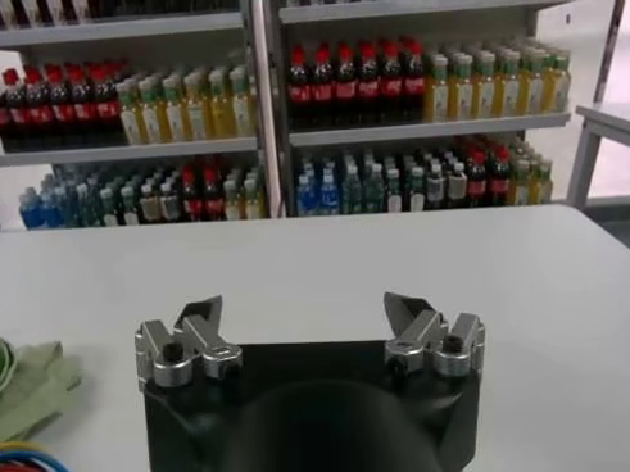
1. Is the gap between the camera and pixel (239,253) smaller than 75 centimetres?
Yes.
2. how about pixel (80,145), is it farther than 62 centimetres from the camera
Yes.
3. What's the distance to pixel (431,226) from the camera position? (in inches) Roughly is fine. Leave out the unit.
22
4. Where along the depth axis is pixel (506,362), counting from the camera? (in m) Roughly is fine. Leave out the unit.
0.34
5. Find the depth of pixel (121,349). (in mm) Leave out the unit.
387
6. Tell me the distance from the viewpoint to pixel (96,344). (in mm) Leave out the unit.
394
